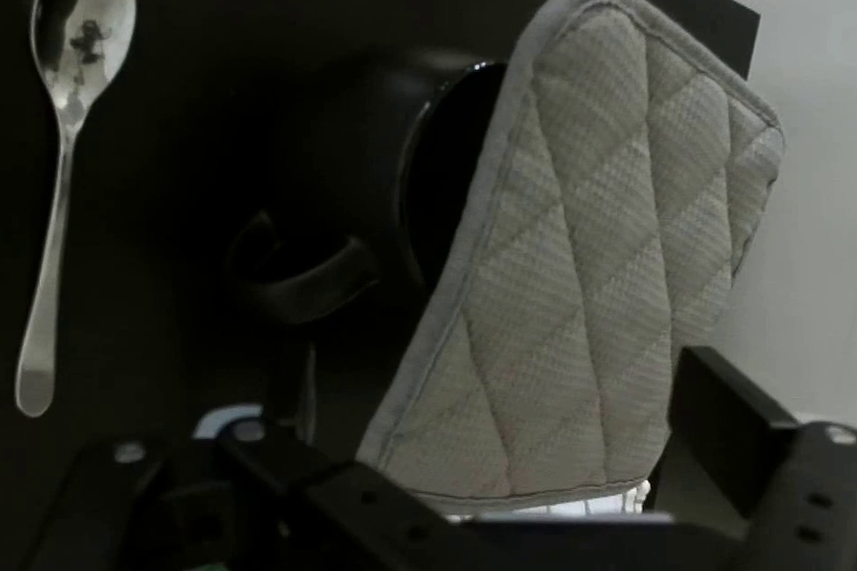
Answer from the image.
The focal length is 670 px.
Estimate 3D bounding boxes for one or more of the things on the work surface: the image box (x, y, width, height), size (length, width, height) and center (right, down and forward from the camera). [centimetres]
1. black mug: [226, 51, 279, 274]; [10.3, 4.1, 10.5]; [-3.9, -3.8, 25.3] cm

